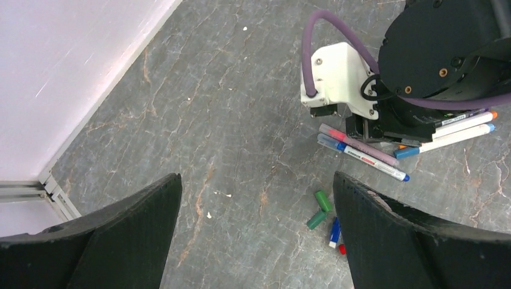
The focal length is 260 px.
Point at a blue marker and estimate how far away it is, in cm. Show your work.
Location: (331, 142)
Opposite edges: (317, 136), (409, 178)
Apparent size = √((409 - 317)² + (178 - 136)²) = 101 px
Physical size ≈ 13.5 cm
Distance = focal length × physical size / apparent size = 260 × 13.5 / 101 = 34.8 cm
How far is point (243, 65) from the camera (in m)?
0.445
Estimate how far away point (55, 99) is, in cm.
46.9
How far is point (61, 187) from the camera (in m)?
0.510
